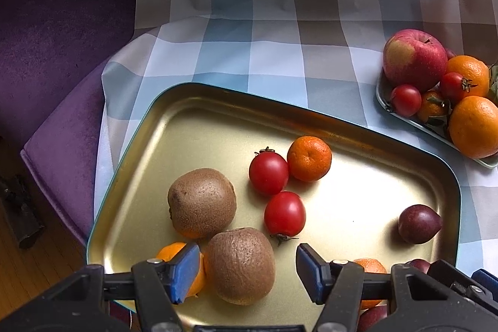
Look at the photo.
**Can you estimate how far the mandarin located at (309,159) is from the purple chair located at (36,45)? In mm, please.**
It comes to 356 millimetres.

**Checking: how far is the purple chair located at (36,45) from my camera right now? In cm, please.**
Maybe 25.0 centimetres.

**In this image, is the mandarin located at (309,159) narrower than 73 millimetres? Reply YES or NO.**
YES

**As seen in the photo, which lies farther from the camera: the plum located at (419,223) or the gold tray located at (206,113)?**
The gold tray sits farther back.

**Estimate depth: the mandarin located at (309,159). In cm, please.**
Close to 23.1 centimetres.

